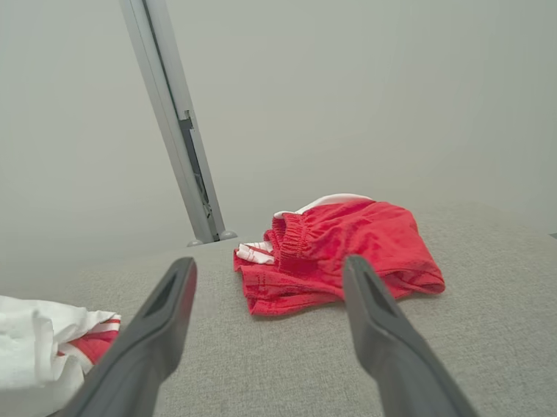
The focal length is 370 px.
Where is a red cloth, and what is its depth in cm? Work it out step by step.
Location: (361, 227)
Edge pixels: (235, 269), (423, 242)
Size in pixels = sqrt((423 - 235)^2 + (269 - 242)^2) = 190 px
Physical size ≈ 15.8 cm
Distance = focal length * physical size / size in pixels = 370 * 15.8 / 190 = 30.8 cm
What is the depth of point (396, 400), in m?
0.071
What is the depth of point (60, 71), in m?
0.635
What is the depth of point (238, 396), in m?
0.240
